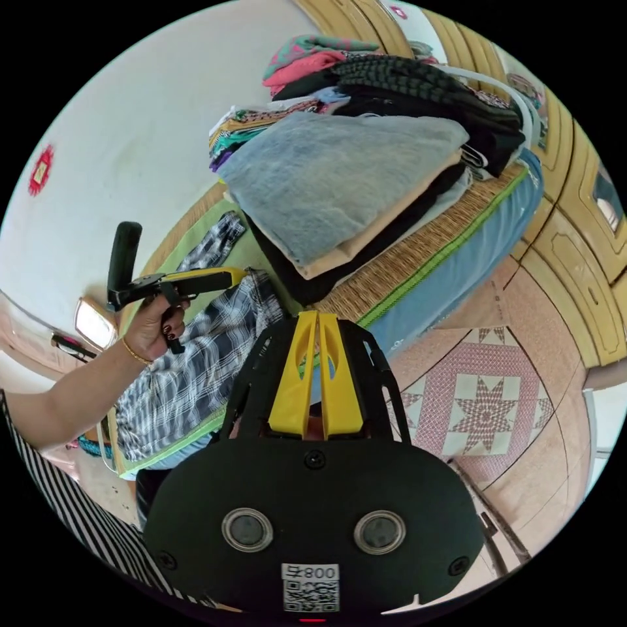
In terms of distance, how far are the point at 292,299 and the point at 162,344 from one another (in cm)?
19.5

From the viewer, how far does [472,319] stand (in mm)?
486

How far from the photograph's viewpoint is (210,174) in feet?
1.753

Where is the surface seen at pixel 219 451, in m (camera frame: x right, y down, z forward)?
(-0.030, 0.042, 0.043)

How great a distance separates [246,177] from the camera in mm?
201

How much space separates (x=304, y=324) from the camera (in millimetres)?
103

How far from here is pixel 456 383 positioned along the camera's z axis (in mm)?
474

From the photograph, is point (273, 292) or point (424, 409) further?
point (424, 409)

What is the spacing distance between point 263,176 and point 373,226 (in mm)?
155

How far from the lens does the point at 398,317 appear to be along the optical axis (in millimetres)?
186

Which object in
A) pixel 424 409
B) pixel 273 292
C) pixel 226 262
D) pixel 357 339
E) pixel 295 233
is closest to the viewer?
pixel 357 339

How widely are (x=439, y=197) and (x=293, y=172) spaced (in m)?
0.180

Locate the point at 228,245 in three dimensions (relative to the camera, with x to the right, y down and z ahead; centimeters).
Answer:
(-17.5, -14.5, 32.4)

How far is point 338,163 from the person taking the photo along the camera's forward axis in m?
0.153

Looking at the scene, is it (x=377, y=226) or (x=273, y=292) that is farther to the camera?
(x=273, y=292)

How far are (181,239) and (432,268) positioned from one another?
0.717 m

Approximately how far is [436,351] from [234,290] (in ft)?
2.002

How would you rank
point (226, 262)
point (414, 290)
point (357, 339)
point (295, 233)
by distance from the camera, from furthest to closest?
point (226, 262) → point (414, 290) → point (295, 233) → point (357, 339)

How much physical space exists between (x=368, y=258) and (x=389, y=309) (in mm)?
55

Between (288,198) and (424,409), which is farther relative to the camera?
(424,409)

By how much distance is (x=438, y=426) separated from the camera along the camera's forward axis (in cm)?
45.6

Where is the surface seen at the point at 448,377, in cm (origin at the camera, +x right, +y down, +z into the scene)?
(43.6, 19.4, 49.1)

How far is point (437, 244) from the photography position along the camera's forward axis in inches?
6.62
